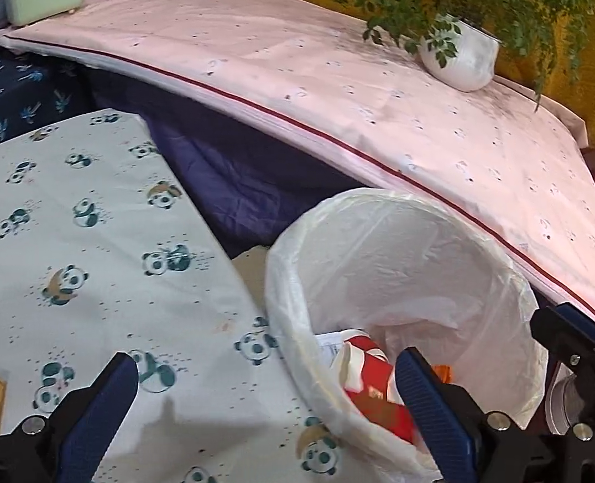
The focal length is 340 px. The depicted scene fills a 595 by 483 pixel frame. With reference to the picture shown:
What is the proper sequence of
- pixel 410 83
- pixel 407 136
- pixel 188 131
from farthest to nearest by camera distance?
pixel 188 131 > pixel 410 83 > pixel 407 136

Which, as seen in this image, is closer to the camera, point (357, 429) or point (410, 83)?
point (357, 429)

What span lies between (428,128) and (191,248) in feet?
1.095

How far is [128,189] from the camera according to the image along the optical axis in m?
0.267

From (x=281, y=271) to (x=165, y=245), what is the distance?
9.0 cm

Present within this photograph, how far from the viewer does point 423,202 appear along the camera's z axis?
1.041 feet

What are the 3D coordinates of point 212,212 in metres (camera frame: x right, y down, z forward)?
(-0.183, -0.064, 0.723)

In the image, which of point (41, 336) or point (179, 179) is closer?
point (41, 336)

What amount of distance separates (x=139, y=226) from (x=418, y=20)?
22.88 inches

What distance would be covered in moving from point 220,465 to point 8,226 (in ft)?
0.829

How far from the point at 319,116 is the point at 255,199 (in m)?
0.351

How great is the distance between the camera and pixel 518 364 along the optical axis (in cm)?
25.1

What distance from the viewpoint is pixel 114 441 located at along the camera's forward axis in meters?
0.145

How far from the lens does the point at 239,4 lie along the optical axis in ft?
2.277

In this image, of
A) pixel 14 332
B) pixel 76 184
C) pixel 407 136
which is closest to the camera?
pixel 14 332

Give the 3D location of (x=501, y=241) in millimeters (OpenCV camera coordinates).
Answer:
(209, -2, 302)

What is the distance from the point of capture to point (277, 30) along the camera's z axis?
552 millimetres

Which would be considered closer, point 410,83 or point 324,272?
point 324,272

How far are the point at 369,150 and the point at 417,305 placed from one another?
0.633 ft

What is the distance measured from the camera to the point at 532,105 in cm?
67.7

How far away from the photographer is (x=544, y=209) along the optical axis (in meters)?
0.359

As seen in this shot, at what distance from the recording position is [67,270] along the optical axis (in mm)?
205

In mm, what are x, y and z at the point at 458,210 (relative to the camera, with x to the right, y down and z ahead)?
(163, -32, 315)
